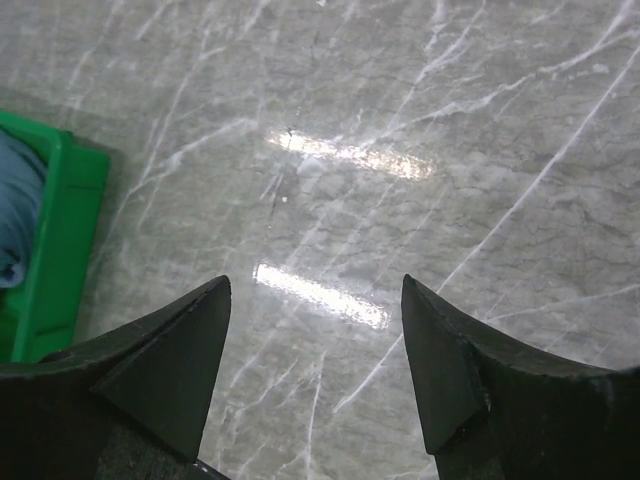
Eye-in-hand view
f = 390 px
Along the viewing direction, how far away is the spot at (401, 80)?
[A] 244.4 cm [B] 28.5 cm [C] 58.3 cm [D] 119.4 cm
B
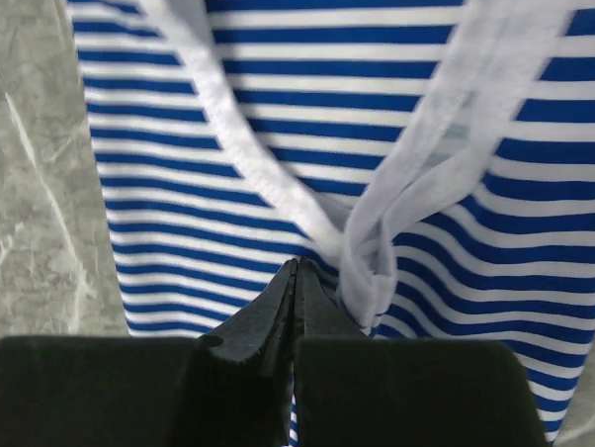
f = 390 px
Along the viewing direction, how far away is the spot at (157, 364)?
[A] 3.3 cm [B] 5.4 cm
A
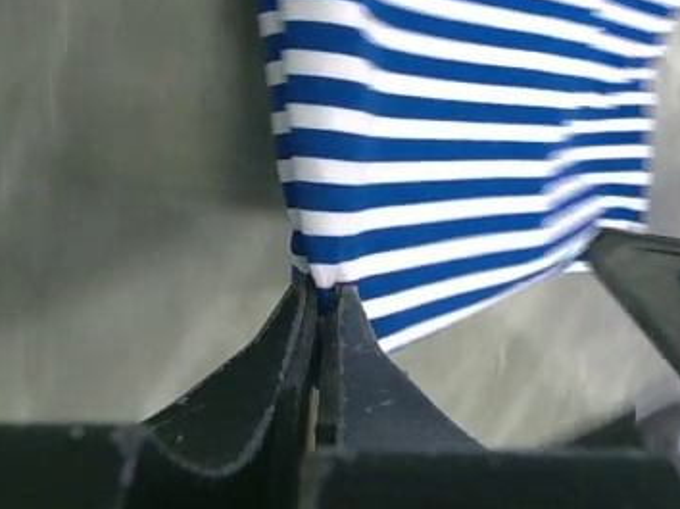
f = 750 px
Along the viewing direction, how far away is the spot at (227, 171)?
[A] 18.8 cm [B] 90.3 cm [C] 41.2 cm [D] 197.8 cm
A
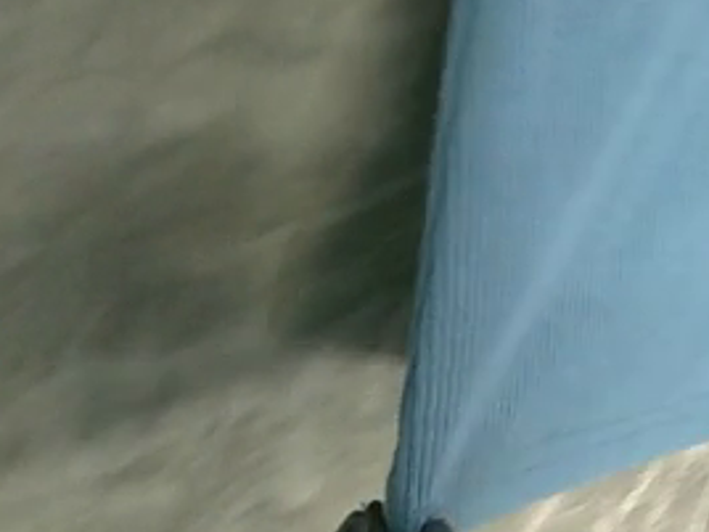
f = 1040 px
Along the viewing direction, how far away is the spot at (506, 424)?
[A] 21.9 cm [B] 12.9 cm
A
